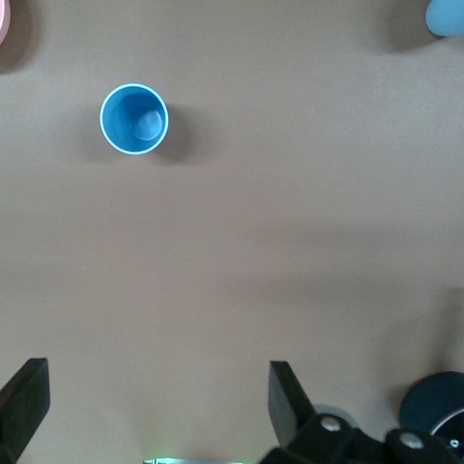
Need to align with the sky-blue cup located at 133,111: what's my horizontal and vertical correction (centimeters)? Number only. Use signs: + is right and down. -5.9, -18.6
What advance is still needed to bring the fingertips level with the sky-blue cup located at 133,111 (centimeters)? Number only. 37.9
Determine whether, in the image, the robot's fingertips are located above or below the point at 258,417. above
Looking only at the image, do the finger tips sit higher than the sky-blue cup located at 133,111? no
